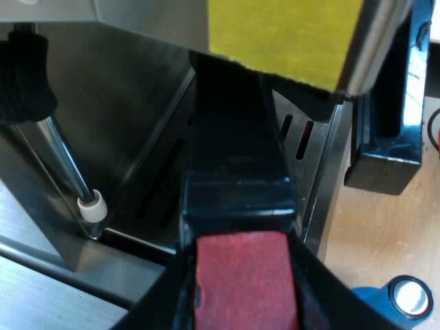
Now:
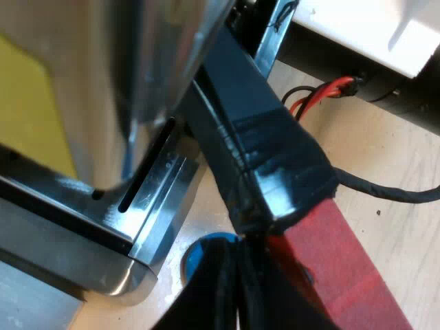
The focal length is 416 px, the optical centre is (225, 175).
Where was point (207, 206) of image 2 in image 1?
[341, 262]
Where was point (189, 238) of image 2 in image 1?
hidden
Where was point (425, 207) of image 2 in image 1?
out of view
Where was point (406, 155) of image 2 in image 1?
out of view
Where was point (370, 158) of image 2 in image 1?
out of view
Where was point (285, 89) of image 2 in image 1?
hidden
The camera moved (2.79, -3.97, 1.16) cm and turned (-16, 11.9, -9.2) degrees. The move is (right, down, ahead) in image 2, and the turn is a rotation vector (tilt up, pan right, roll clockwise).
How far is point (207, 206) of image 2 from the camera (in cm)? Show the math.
In image 1: (341, 262)
Lens distortion: small
Corrected for the turn = (341, 262) rotated by (16, -11.9, 9.2) degrees = (245, 153)
Shift in y = 153 − 206 = -53 px
Pixels from centre = 153 − 175 = -22 px
Depth = (focal length × move down − pixels from centre × move ahead) ÷ shift = (416 × (-3.97) − (-22) × 1.16) ÷ (-53) = (-1651.52 − (-25.52)) ÷ (-53) = -1626 ÷ (-53) = 30.7 cm
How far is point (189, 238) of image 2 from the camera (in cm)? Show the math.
In image 1: hidden, so can't triangulate
Depth by eye ≈ 29.4 cm
